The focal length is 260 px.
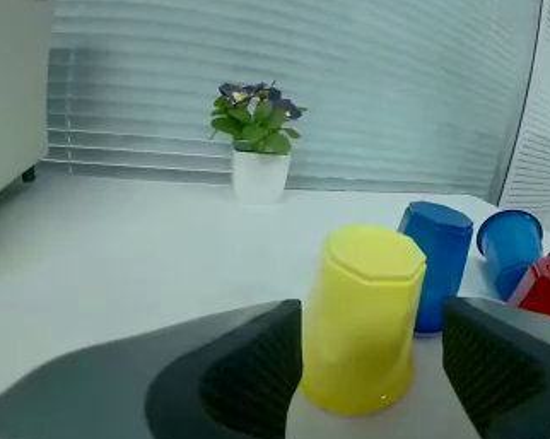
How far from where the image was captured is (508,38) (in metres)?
0.327

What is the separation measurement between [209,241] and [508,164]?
68.7 cm

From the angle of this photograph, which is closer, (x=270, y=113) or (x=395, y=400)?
(x=395, y=400)

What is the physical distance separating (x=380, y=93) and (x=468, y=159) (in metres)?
0.295

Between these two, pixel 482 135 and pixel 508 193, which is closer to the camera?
pixel 482 135

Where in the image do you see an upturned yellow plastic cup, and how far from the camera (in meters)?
(364, 318), 0.098 meters

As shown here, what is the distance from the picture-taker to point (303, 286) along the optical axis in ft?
0.671

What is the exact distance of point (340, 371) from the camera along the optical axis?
109mm

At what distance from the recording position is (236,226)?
286 millimetres

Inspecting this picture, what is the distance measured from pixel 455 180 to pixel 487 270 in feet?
1.206

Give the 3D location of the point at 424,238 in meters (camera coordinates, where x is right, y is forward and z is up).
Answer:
(0.087, 0.137, -0.014)

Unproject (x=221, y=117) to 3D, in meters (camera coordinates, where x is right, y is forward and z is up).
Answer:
(-0.063, 0.280, 0.108)

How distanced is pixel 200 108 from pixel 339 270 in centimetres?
35.0

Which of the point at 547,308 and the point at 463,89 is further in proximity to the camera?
the point at 463,89

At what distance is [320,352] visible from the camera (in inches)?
4.50

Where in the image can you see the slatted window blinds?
(347, 31)

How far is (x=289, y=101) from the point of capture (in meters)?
0.292

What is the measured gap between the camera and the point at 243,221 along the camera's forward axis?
0.296 meters

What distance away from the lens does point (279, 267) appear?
0.226 metres
